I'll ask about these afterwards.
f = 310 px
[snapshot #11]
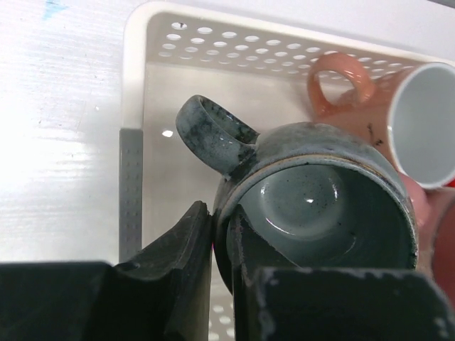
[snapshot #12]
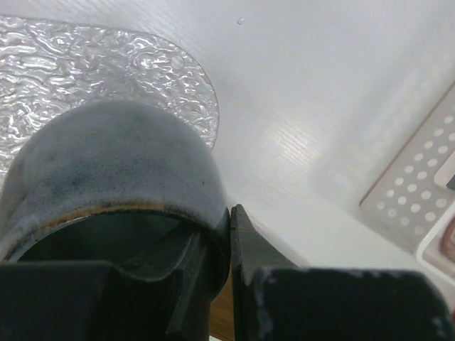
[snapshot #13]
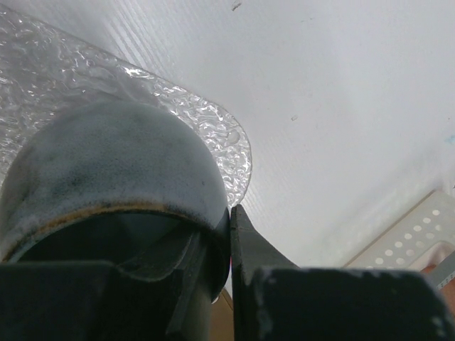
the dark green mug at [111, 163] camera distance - 99 millimeters
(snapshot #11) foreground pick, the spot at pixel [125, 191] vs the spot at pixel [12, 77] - The spot at pixel [125, 191]
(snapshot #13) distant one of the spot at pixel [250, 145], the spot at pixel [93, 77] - The spot at pixel [250, 145]
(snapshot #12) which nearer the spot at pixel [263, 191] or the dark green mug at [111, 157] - The dark green mug at [111, 157]
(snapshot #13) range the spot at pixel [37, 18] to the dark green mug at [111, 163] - 103 millimeters
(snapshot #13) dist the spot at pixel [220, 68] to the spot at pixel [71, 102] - 91 millimeters
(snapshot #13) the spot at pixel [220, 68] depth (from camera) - 197 millimeters
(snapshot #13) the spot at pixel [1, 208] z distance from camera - 108 millimeters
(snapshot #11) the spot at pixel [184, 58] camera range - 221 millimeters
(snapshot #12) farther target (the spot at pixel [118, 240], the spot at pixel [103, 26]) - The spot at pixel [103, 26]
